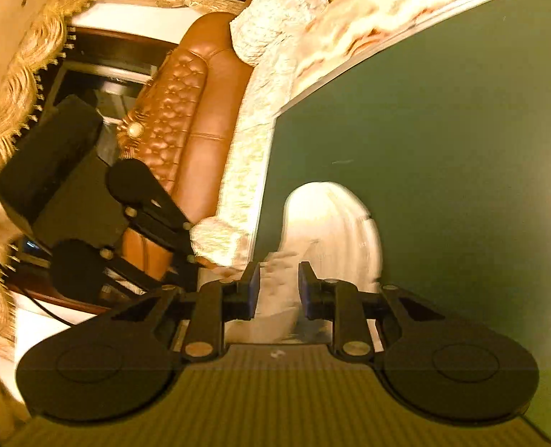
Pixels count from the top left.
Which of the surface at <374, 186> and the surface at <163, 59> is at the greater distance from the camera?
Answer: surface at <163, 59>
camera distance: the surface at <202, 390> less than the surface at <386, 84>? Reply YES or NO.
Answer: YES
Estimate the camera's range to the surface at <207, 29>. Use millimeters.
Answer: 1381
quick q: the surface at <434, 317> under 90 mm from the cam? Reply YES or NO.
Answer: YES
how far the surface at <207, 29> from the surface at <374, 186>
Use millimeters.
Answer: 1754
Find the distance between the surface at <480, 161> and the camera. Use millimeters.
Answer: 165
